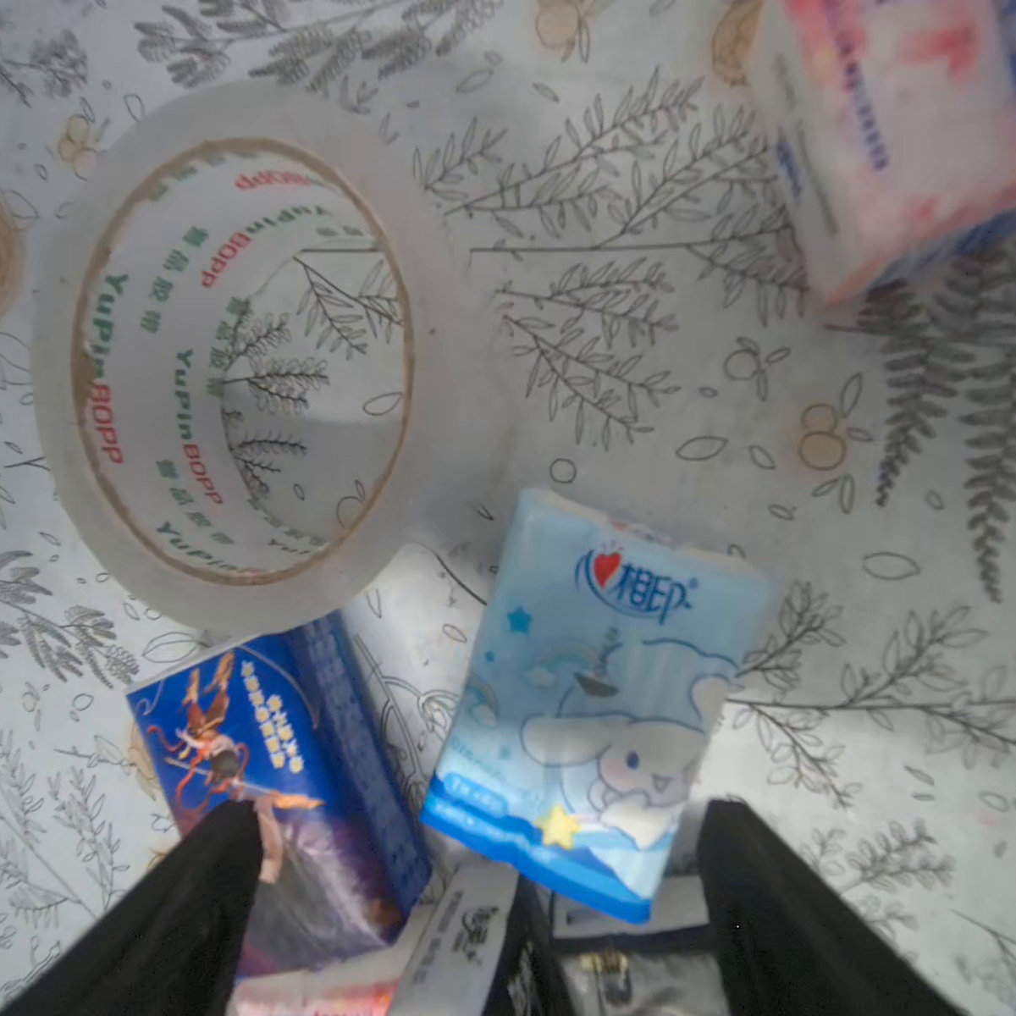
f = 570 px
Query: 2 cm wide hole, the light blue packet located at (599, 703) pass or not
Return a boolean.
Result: False
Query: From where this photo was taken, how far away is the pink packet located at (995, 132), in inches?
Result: 3.5 in
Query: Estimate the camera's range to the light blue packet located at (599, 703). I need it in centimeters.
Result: 11.0 cm
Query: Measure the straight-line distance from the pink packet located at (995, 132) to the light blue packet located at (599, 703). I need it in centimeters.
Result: 10.9 cm
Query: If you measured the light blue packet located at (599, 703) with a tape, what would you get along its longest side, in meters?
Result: 0.071 m
